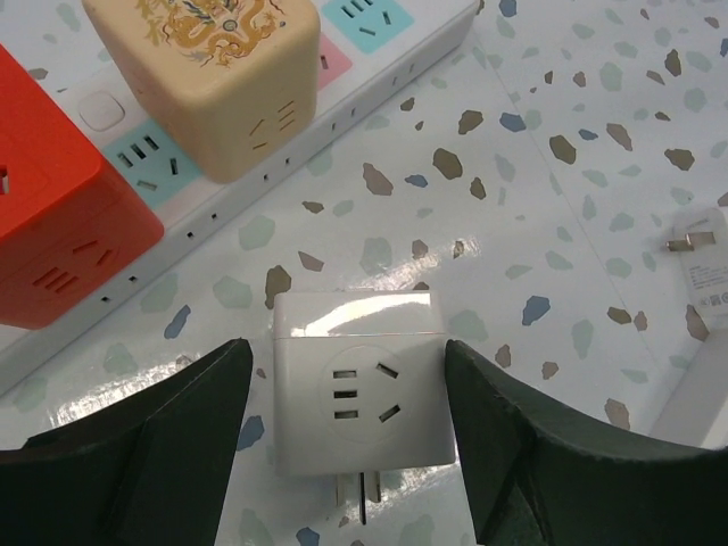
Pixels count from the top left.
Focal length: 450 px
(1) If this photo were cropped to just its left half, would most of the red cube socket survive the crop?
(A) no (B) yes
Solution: (B)
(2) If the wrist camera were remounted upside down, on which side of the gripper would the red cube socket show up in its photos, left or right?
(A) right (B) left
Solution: (A)
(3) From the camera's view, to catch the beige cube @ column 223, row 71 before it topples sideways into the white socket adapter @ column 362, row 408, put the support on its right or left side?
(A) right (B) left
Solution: (A)
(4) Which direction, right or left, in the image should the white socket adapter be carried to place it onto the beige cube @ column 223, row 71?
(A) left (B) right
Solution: (A)
